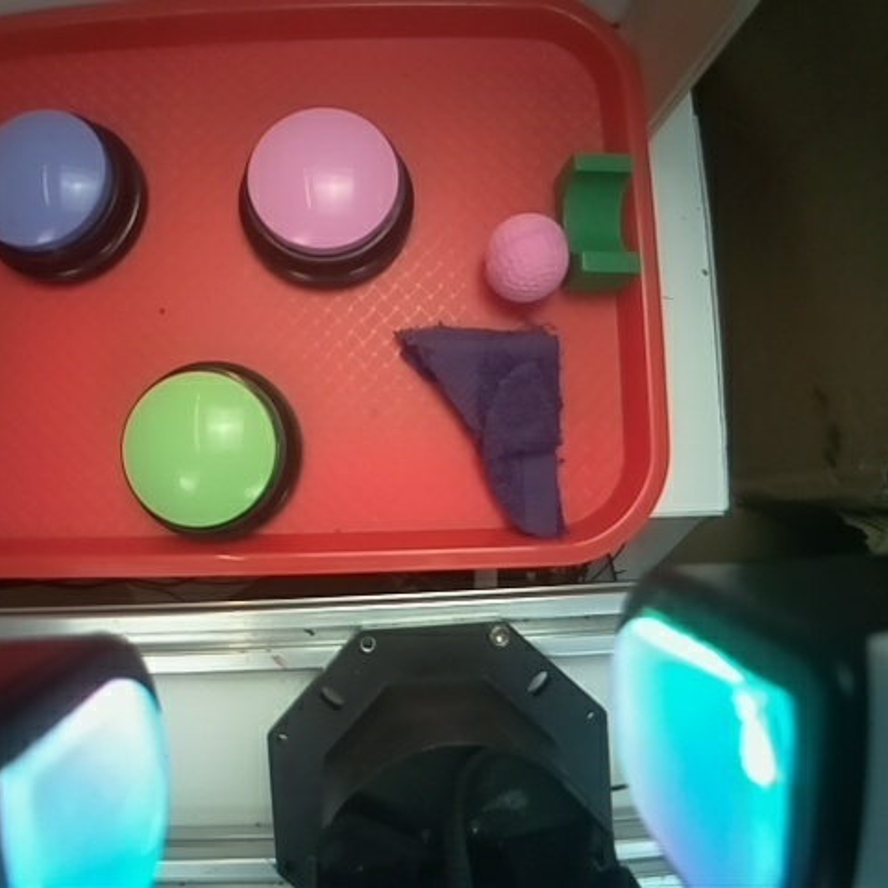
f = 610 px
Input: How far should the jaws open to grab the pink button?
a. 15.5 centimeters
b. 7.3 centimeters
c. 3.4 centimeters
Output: b
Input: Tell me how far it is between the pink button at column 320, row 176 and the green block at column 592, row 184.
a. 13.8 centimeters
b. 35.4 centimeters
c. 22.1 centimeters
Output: a
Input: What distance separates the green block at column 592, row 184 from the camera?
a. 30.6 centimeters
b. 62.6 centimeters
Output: a
